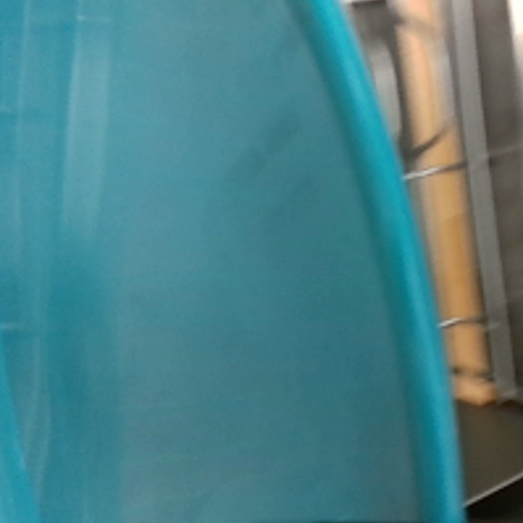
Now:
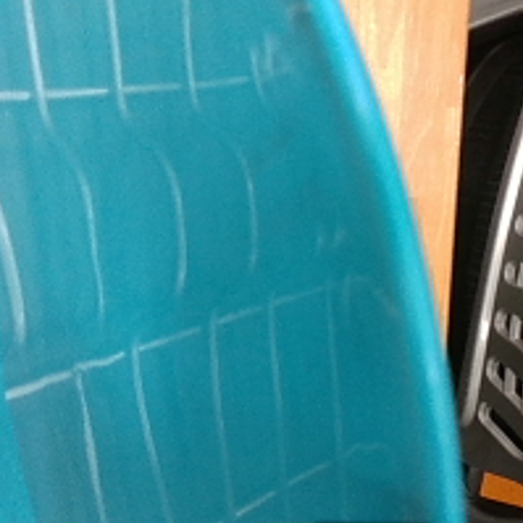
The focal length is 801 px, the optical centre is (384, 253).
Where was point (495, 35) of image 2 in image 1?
out of view
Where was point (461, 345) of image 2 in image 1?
out of view
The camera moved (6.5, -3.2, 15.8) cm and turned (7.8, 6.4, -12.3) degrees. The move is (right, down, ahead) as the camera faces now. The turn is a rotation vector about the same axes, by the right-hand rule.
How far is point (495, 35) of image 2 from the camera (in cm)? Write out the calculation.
Match in image 1: out of view, so can't triangulate
Depth ~ 71.3 cm
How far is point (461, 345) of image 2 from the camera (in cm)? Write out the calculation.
Match in image 1: out of view, so can't triangulate
Depth ~ 64.7 cm
